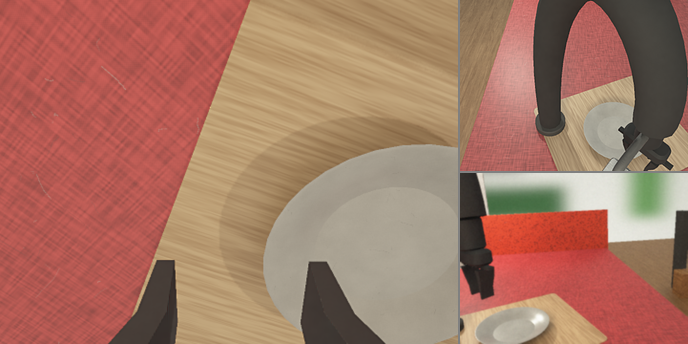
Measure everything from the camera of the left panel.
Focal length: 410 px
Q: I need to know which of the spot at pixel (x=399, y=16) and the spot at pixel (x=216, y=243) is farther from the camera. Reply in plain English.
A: Given the spot at pixel (x=399, y=16) and the spot at pixel (x=216, y=243), the farther one from the lens is the spot at pixel (x=216, y=243).
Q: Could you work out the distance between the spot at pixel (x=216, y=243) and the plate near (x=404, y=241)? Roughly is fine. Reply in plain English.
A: The distance of the spot at pixel (x=216, y=243) from the plate near (x=404, y=241) is about 0.14 metres.
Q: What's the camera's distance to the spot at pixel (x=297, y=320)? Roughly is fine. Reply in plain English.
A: The spot at pixel (x=297, y=320) appears at a camera distance of 0.34 metres.
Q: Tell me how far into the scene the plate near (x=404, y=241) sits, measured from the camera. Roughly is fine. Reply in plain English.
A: The range from the camera to the plate near (x=404, y=241) is 0.32 metres.
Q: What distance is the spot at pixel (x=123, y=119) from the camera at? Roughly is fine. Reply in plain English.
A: The spot at pixel (x=123, y=119) has a depth from the camera of 0.28 metres.
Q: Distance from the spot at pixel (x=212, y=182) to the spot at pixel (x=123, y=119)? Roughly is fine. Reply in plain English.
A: The actual distance between the spot at pixel (x=123, y=119) and the spot at pixel (x=212, y=182) is close to 0.08 metres.
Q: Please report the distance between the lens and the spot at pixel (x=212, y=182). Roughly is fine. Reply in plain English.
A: Relative to the camera, the spot at pixel (x=212, y=182) sits at a depth of 0.30 metres.
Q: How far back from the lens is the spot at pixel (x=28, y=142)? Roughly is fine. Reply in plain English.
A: The depth of the spot at pixel (x=28, y=142) is 0.29 metres.
